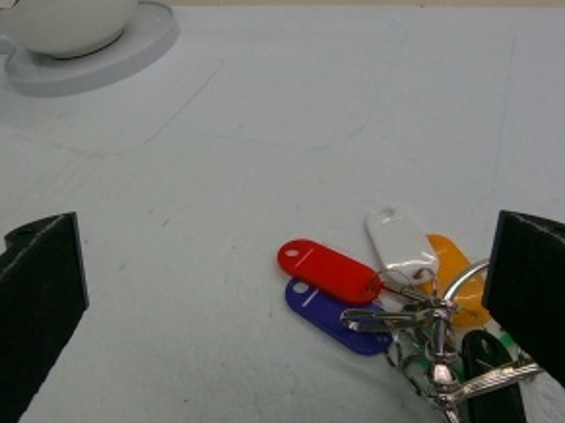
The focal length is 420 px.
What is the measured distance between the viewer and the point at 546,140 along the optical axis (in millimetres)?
231

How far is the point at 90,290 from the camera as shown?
0.195 m

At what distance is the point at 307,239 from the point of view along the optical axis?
198mm

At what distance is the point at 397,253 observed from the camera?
184 millimetres

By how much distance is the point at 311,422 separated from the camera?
0.147 metres

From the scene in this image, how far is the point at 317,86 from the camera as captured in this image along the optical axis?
11.65 inches

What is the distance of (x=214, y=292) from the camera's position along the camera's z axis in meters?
0.188

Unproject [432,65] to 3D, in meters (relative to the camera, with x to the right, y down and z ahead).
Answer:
(0.100, -0.099, 0.296)

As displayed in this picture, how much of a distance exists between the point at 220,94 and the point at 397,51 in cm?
13.2

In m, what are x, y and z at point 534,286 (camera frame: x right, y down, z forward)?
(0.047, 0.014, 0.085)

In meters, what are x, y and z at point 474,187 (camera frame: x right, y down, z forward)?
(0.092, -0.012, 0.215)

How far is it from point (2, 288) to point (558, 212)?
0.703 feet

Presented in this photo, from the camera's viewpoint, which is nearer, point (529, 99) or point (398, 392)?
point (398, 392)

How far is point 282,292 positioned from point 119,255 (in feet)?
0.286

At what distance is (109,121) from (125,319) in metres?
0.175

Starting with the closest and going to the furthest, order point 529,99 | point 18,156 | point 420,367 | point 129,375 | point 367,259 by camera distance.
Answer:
point 420,367, point 129,375, point 367,259, point 529,99, point 18,156

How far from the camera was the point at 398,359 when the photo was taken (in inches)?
6.09

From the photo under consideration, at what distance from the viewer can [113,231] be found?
22.0cm

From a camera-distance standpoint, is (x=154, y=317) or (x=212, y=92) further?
(x=212, y=92)

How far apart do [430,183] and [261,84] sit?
0.485 ft

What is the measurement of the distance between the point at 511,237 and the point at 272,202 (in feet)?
0.468

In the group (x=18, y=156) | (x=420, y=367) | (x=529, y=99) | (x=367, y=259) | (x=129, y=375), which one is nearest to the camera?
(x=420, y=367)

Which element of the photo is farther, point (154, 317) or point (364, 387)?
point (154, 317)
